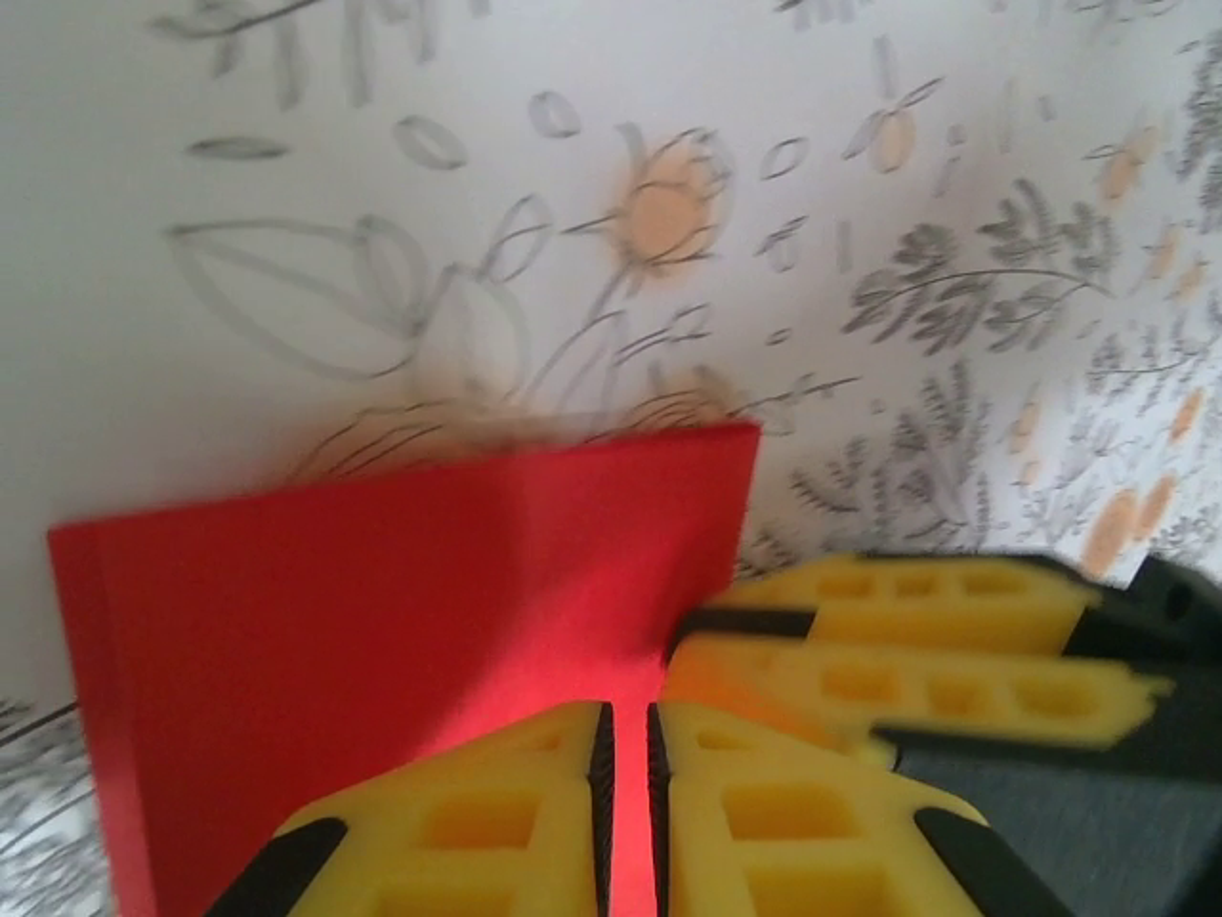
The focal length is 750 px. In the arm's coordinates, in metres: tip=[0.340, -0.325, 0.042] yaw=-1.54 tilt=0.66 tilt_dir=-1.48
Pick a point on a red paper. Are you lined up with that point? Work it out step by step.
Red paper: at (382, 631)
Going straight down, the gripper lands at: (543, 650)
Error right in the picture ≈ -0.022 m
Error up in the picture ≈ 0.014 m
Picture right, in the arm's axes = (cos(yaw), sin(yaw)) = (cos(-1.54), sin(-1.54)) = (0.031, -1.000)
Picture up, in the arm's axes = (-sin(yaw), cos(yaw)) = (1.000, 0.031)
Move = error right × picture right + error up × picture up = -0.022 × (0.031, -1.000) + 0.014 × (1.000, 0.031) = (0.013, 0.022) m
New position = tip + move = (0.340, -0.325) + (0.013, 0.022) = (0.353, -0.303) m
Distance to move = √(0.013² + 0.022²) = 0.026 m
Lined up (within 0.02 m)? 0.026 ≥ 0.02, so no
